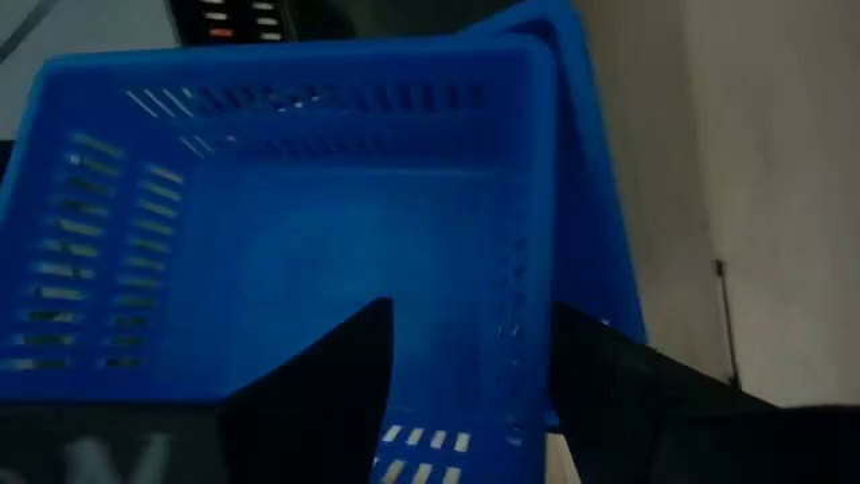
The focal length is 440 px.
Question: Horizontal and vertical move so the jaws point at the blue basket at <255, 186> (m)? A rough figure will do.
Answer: left 0.08, up 0.02

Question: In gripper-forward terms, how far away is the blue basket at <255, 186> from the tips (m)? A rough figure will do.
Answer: 0.08

